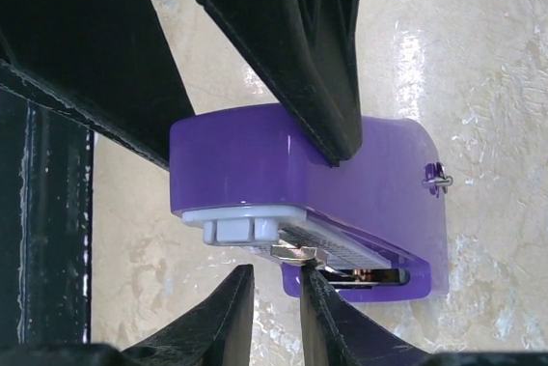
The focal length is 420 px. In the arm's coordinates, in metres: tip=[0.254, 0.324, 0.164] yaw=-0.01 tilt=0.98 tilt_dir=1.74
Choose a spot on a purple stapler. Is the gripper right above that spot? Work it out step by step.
Purple stapler: at (353, 216)
Going straight down, the gripper lands at: (331, 289)
Gap right in the picture ≈ 0.031 m
Gap up in the picture ≈ 0.025 m
Picture right, in the arm's axes = (cos(yaw), sin(yaw)) = (cos(-0.01), sin(-0.01)) = (1.000, -0.010)
Picture up, in the arm's axes = (-sin(yaw), cos(yaw)) = (0.010, 1.000)
Move = gap right · picture right + gap up · picture up = 0.031 · (1.000, -0.010) + 0.025 · (0.010, 1.000) = (0.031, 0.025) m
Target = tip + move = (0.254, 0.324) + (0.031, 0.025) = (0.285, 0.349) m
Length of the move = √(0.031² + 0.025²) = 0.040 m
Lined up (within 0.02 m)? 0.040 ≥ 0.02, so no
